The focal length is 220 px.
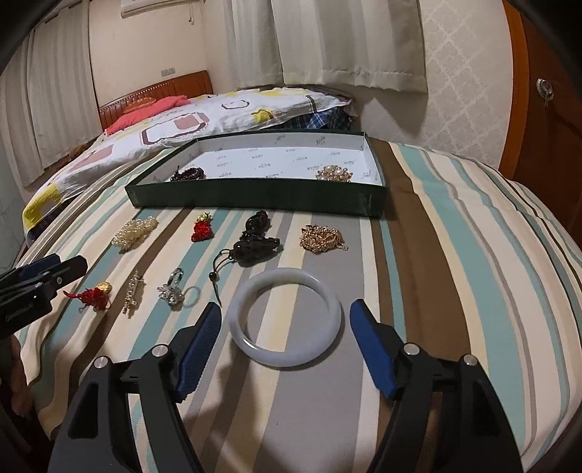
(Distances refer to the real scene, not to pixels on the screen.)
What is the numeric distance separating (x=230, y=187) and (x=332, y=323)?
0.162 metres

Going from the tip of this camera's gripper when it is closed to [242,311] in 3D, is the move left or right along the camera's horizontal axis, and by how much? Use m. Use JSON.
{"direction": "left", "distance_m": 0.028}

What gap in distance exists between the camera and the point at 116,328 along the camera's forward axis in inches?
5.13

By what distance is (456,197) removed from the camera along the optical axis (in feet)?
0.733

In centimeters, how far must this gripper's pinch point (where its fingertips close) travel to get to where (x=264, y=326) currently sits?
1.7

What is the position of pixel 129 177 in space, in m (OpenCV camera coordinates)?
(-0.325, -0.151, 0.368)

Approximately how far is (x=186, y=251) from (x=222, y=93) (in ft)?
8.622

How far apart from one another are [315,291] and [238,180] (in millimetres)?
129

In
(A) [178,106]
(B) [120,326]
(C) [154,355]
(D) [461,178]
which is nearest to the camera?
(C) [154,355]

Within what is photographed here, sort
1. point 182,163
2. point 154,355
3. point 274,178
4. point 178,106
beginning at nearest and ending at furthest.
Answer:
point 154,355
point 274,178
point 182,163
point 178,106

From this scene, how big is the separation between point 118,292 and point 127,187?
0.539ft

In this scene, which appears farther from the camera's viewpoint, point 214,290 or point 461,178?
point 461,178

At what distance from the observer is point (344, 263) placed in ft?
0.539

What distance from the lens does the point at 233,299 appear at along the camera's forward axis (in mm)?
144

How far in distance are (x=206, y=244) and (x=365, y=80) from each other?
96.9cm

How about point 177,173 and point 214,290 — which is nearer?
point 214,290

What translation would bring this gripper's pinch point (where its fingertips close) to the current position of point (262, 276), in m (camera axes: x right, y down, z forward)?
(-0.017, -0.017, 0.027)

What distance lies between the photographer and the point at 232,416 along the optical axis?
0.295 feet

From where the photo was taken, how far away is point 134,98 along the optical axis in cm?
164.3

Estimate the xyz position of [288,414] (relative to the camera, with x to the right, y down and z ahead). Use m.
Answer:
(0.002, 0.084, 0.090)

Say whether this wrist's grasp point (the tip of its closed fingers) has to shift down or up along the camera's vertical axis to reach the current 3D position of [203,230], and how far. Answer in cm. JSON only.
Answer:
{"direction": "up", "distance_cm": 5.4}

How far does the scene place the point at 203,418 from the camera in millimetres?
88

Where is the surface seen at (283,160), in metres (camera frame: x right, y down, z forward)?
(0.000, -0.135, 0.322)

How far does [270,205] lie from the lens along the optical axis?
22.0 cm

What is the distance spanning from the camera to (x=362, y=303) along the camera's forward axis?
108 mm

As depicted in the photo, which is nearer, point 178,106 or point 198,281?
point 198,281

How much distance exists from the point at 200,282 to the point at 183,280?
1.7 centimetres
